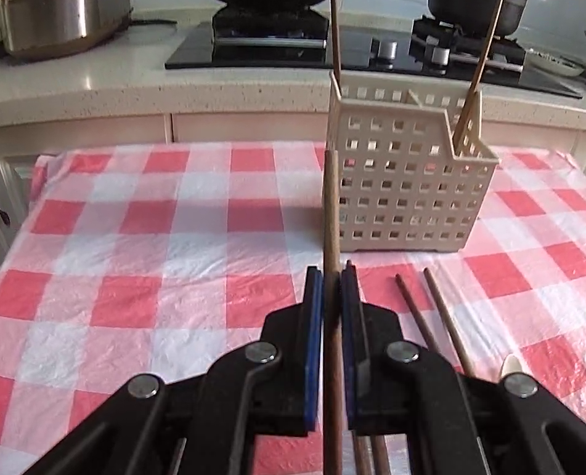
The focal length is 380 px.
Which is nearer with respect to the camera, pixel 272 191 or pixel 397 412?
pixel 397 412

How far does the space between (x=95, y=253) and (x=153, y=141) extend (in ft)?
0.747

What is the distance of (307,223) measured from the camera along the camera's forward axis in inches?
15.29

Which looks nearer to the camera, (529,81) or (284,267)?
(284,267)

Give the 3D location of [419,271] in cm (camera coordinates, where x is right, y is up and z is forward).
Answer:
(11.6, -3.3, 33.9)

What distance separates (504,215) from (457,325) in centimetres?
20.2

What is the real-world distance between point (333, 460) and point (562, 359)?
259 mm

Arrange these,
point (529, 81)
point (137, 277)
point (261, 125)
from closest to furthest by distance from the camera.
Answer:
point (137, 277), point (261, 125), point (529, 81)

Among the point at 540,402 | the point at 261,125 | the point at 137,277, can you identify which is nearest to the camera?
the point at 540,402

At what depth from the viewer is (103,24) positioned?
2.013 ft

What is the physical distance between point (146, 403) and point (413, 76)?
585 mm

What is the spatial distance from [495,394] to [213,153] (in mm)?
473

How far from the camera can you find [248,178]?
0.449 m

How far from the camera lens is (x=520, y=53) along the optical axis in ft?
2.156

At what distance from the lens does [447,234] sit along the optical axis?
0.344 metres

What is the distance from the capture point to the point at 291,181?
44.9 cm

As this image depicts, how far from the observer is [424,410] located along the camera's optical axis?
0.210 feet

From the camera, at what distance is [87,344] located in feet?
0.845

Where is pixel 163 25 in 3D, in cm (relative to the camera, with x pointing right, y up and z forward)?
(-34.1, 51.7, 81.1)

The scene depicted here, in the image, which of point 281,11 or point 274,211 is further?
point 281,11

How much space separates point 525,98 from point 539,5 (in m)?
0.815

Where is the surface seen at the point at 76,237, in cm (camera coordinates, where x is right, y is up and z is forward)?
(-22.4, -0.7, 34.8)

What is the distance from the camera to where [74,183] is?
16.59 inches
